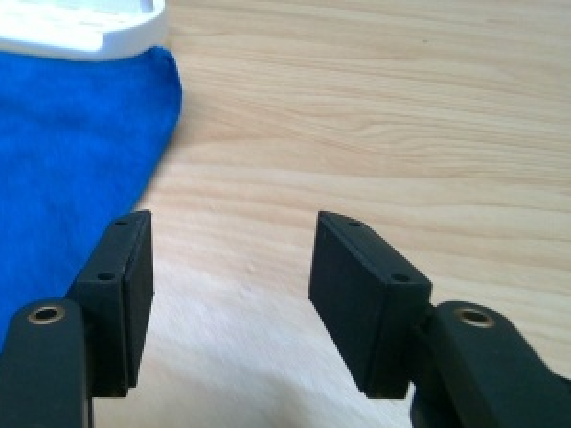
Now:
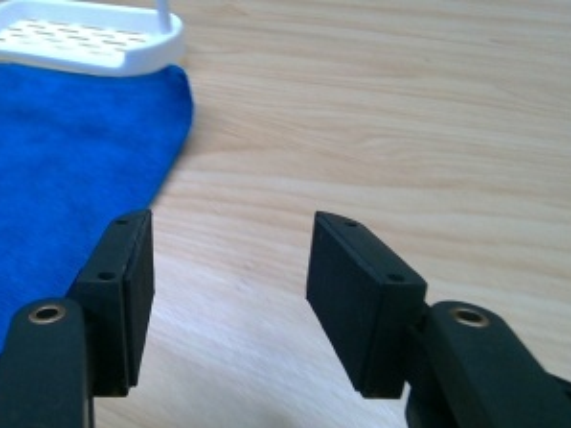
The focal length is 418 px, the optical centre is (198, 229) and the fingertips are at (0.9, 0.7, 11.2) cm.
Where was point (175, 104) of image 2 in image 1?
[162, 91]
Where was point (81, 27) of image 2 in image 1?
[54, 7]
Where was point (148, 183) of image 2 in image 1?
[135, 178]
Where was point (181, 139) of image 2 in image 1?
[169, 129]
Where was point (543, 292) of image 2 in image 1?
[564, 289]
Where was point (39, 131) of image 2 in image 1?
[10, 122]
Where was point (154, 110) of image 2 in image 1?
[138, 97]
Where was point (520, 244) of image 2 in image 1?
[537, 238]
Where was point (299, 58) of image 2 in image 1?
[291, 41]
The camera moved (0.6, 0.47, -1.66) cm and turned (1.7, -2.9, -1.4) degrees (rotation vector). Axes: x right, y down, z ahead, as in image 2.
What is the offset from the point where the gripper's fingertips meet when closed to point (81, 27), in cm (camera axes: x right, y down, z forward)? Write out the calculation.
Same point in image 1: (54, 7)
Lens distortion: small
With the camera's turn undone = (54, 7) rotated by (-1.7, 2.9, 1.4) degrees = (84, 23)
Parallax in y = 23 - 27 = -4 px, too small to triangulate
Estimated depth ≈ 30.8 cm
Right of the camera = (x - centre x) · depth / focal length = (81 - 198) · 30.8 / 418 = -8.6 cm
Down from the camera = (y - centre y) · depth / focal length = (27 - 229) · 30.8 / 418 = -14.9 cm
From the fingertips = (right, down, depth) - fingertips = (-8.6, -14.9, 30.8) - (0.9, 0.7, 11.2) = (-9.5, -15.6, 19.6) cm
Would the fingertips close on that exact spot? no
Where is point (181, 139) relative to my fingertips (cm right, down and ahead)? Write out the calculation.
Same point in image 1: (169, 129)
Lens distortion: small
With the camera's turn undone = (169, 129) rotated by (-1.7, 2.9, 1.4) degrees = (193, 142)
Parallax in x = 193 - 181 = 12 px
Pixels from centre = 193 - 198 = -5 px
Depth = (focal length · move right - pixels from centre · move ahead) / parallax = (418 · 0.6 - (-5) · (-1.66)) / 12 = (250.8 - 8.3) / 12 = 242.5 / 12 = 20.2 cm
Right of the camera = (x - centre x) · depth / focal length = (181 - 198) · 20.2 / 418 = -0.8 cm
Down from the camera = (y - centre y) · depth / focal length = (139 - 229) · 20.2 / 418 = -4.3 cm
From the fingertips = (right, down, depth) - fingertips = (-0.8, -4.3, 20.2) - (0.9, 0.7, 11.2) = (-1.7, -5.0, 9.0) cm
Would the fingertips close on that exact spot? no
